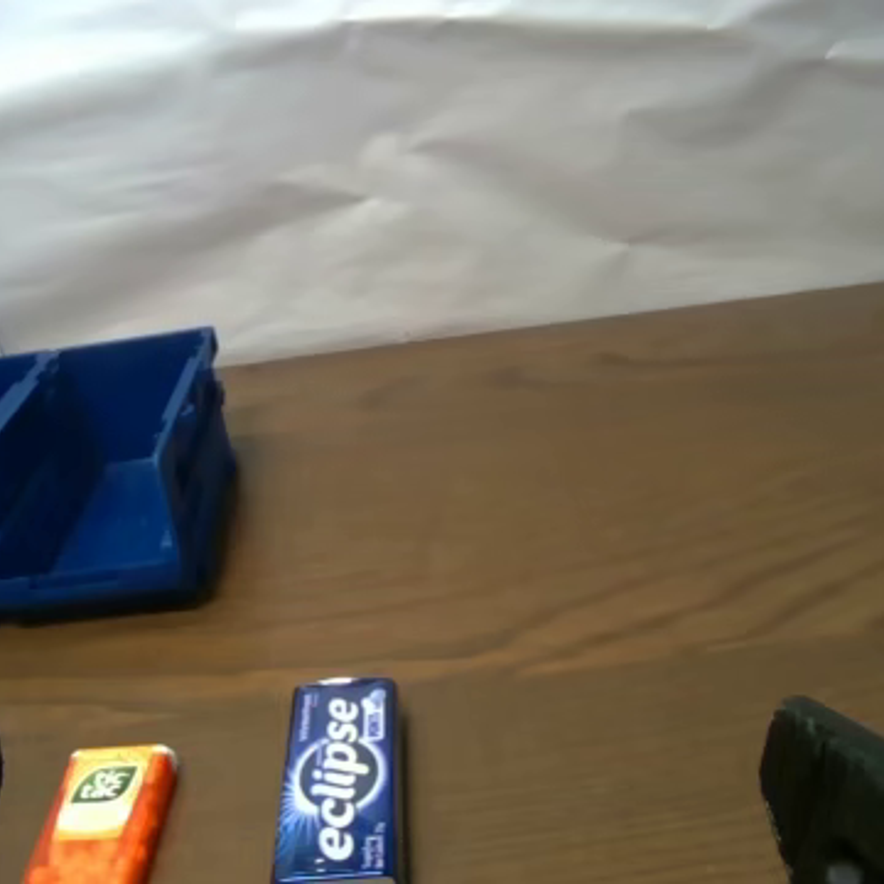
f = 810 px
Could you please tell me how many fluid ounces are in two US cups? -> 16 US fluid ounces.
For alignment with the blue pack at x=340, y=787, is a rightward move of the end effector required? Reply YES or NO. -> NO.
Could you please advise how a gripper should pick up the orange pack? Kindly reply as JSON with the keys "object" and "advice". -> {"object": "orange pack", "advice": "Grip it gently across its narrower sides and lift it straight up, without squeezing hard enough to crack the case."}
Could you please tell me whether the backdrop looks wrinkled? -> Yes, it looks wrinkled.
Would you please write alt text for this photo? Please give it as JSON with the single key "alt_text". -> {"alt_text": "Two small packs of mints and an open plastic bin on a brown wooden surface, with a crumpled pale sheet behind."}
